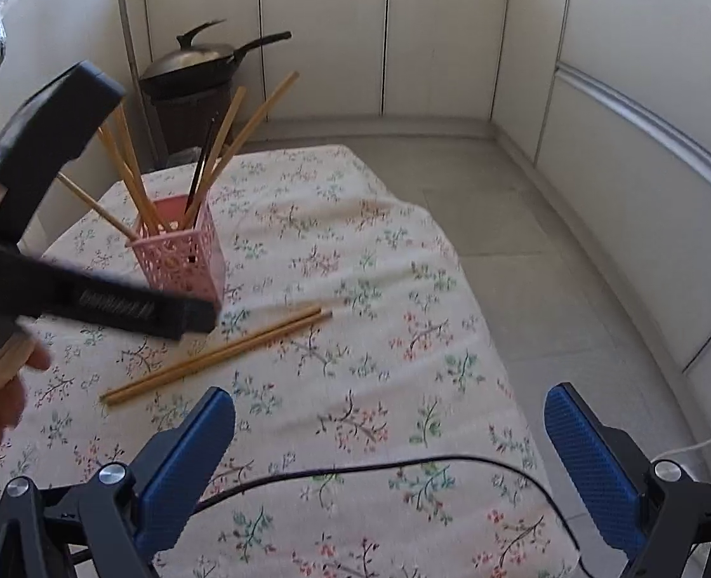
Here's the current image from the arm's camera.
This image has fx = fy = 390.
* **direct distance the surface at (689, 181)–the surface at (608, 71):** 12.9 in.
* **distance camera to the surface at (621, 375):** 23.7 in.
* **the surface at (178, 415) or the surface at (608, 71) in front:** The surface at (178, 415).
